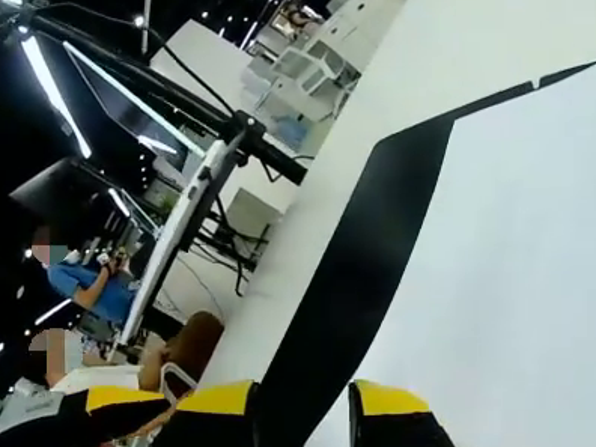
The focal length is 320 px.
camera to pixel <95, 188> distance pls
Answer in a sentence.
In this image, the depth of pixel <95, 188> is roughly 1.33 meters.
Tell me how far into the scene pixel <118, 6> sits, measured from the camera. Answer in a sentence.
Pixel <118, 6> lies at roughly 2.59 meters from the camera.
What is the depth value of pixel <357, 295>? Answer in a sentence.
In this image, the depth of pixel <357, 295> is roughly 0.21 meters.
